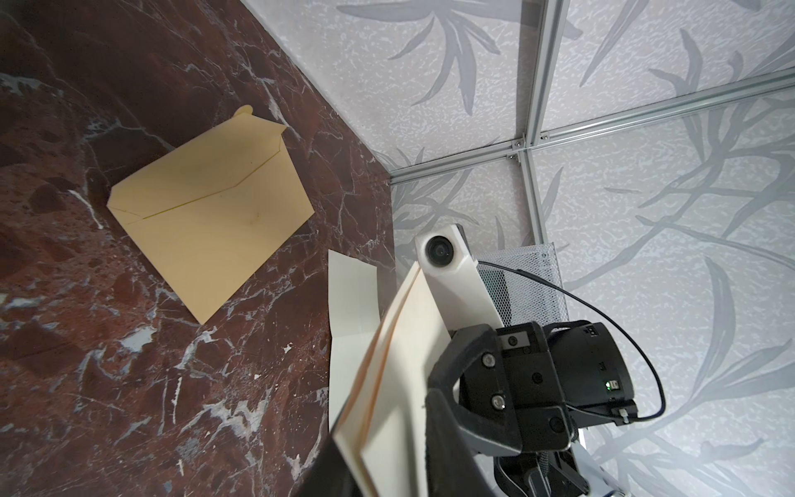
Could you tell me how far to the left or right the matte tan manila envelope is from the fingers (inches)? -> left 7.1
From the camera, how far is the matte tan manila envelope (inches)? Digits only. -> 10.8
